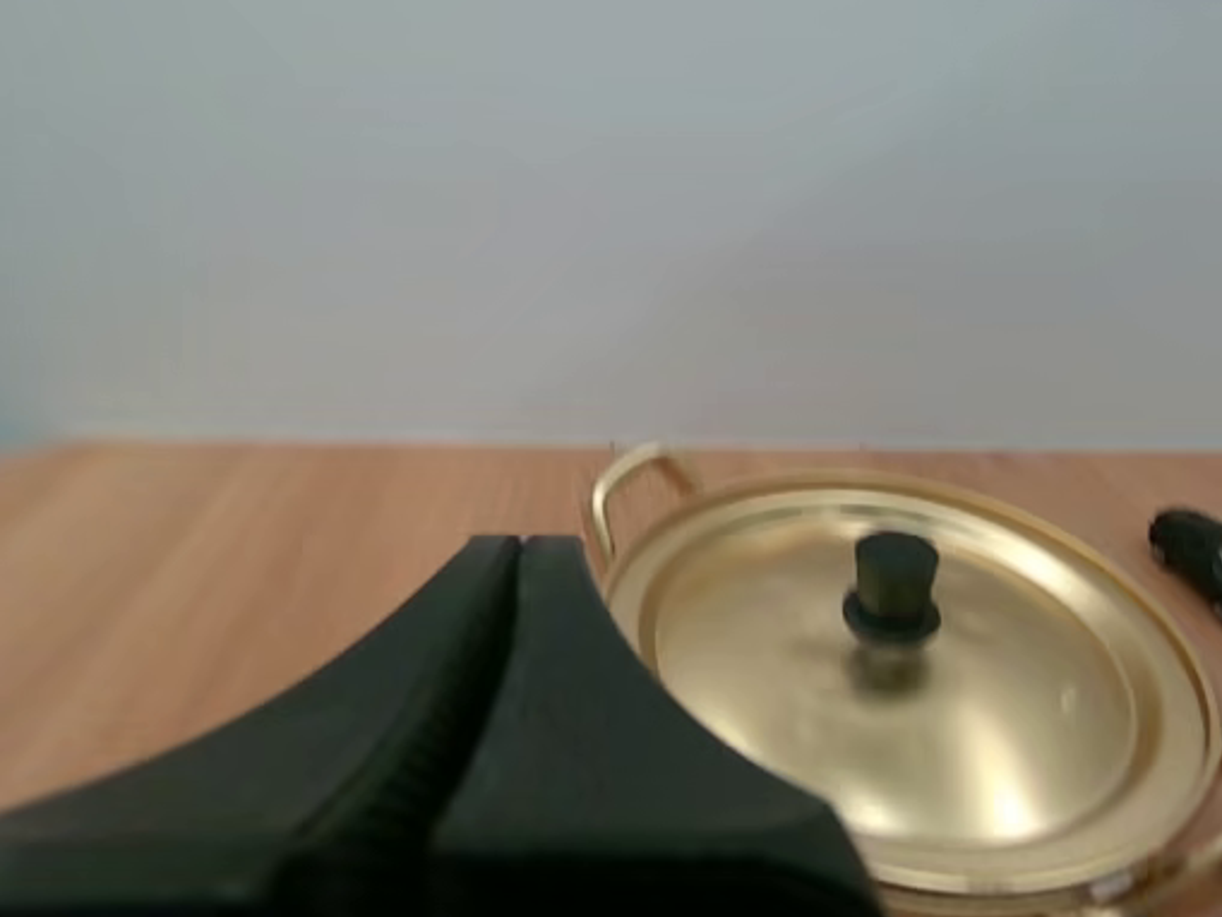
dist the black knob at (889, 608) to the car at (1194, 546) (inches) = 9
